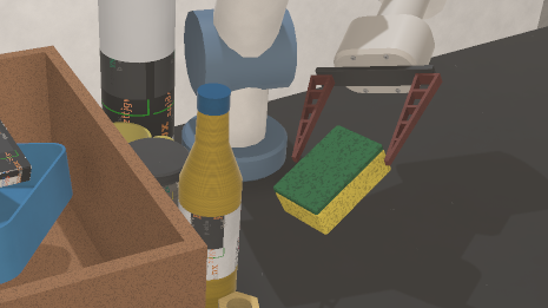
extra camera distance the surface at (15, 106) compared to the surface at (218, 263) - 5 inches
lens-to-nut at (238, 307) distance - 35 inches
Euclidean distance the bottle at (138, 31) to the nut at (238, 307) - 13 inches
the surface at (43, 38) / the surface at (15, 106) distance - 16 inches
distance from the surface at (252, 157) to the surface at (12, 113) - 11 inches
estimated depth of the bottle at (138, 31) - 39 inches
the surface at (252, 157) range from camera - 42 inches
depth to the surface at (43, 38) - 54 inches
